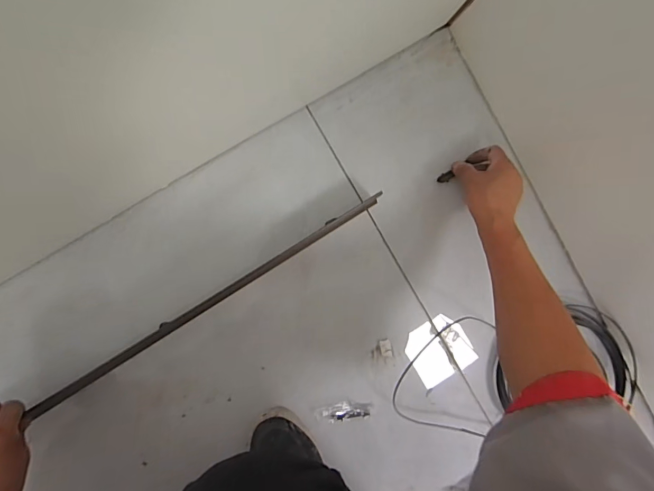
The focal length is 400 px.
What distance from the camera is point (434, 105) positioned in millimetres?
584

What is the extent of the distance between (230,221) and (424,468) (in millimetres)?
498

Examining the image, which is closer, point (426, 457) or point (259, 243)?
point (259, 243)

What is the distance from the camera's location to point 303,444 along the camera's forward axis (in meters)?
0.57

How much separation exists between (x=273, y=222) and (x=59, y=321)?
323 mm

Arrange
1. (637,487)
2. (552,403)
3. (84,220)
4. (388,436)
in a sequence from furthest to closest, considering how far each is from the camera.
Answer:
1. (388,436)
2. (84,220)
3. (552,403)
4. (637,487)

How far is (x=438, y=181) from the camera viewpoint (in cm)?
59.6

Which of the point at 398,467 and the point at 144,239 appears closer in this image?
the point at 144,239

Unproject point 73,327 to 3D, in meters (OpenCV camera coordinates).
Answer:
(-0.352, 0.113, 0.575)

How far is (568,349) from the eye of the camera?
36.5cm

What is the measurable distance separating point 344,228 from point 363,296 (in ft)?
0.35

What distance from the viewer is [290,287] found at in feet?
1.93

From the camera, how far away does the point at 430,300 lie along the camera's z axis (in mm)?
610

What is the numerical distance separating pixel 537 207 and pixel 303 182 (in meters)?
0.38

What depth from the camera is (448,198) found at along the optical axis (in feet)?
1.96

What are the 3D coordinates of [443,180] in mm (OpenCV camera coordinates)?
(176, -98, 595)

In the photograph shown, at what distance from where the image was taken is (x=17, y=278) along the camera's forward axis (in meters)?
0.54

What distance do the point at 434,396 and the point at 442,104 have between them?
442mm

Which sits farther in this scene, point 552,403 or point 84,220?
point 84,220

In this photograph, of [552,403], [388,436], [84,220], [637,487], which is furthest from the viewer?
[388,436]

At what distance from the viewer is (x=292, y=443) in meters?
0.57

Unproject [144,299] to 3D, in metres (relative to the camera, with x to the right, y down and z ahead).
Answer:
(-0.260, 0.076, 0.585)

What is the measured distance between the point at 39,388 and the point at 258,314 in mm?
317
